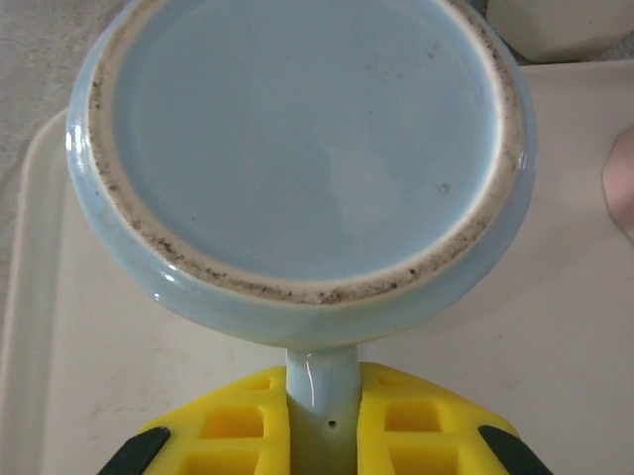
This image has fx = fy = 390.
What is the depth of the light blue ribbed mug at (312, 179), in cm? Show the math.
Physical size: about 9.2 cm
Edges: (162, 304), (491, 31)
Apparent size = sqrt((491 - 162)^2 + (304 - 31)^2) = 428 px
Distance = focal length * physical size / apparent size = 390 * 9.2 / 428 = 8.4 cm
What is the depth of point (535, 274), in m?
0.162
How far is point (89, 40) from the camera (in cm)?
19.1
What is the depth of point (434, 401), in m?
0.070
